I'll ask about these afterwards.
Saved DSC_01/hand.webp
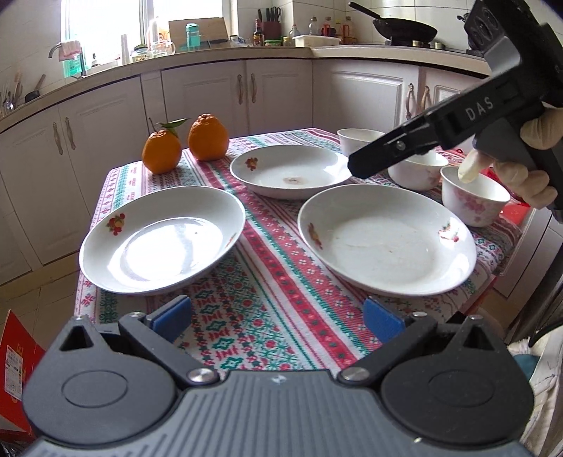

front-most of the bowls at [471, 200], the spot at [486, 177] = bowls at [471, 200]
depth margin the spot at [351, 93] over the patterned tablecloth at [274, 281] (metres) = 0.793
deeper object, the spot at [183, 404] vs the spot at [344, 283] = spot at [344, 283]
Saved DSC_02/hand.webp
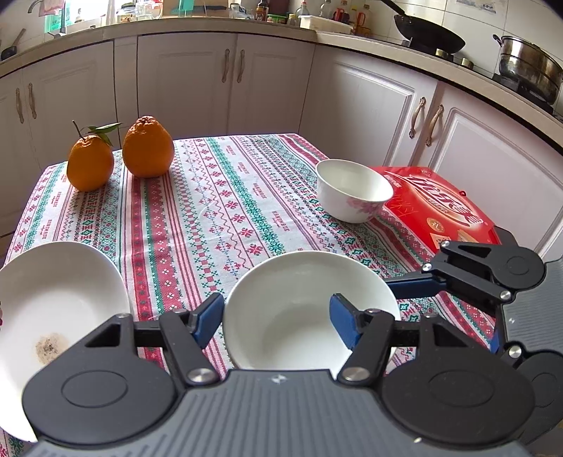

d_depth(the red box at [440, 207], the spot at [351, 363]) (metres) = 0.397
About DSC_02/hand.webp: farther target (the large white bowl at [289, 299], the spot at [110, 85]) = spot at [110, 85]
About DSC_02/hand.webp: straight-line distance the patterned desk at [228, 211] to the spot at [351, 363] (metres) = 0.287
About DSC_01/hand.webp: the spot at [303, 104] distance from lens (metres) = 1.243
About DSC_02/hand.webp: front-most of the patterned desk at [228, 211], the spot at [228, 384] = spot at [228, 384]
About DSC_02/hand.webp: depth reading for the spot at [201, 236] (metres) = 0.287
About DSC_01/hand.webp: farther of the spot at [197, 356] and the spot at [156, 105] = spot at [156, 105]
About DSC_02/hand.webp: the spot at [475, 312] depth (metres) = 0.252
